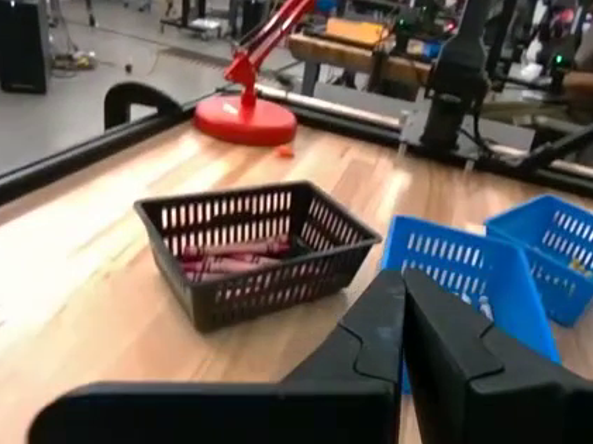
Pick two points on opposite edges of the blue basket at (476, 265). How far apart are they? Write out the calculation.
True span ~ 13.5 cm
Edges: (390, 225), (542, 308)
Apparent span = sqrt((542 - 390)**2 + (308 - 225)**2) = 173 px
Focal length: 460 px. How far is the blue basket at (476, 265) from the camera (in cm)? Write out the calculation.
Distance = focal length * true span / apparent span = 460 * 13.5 / 173 = 35.9 cm
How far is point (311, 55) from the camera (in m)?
1.79
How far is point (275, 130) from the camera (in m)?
0.64
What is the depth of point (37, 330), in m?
0.28
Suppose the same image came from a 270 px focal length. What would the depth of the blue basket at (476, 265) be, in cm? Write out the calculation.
Distance = focal length * true span / apparent span = 270 * 13.5 / 173 = 21.1 cm
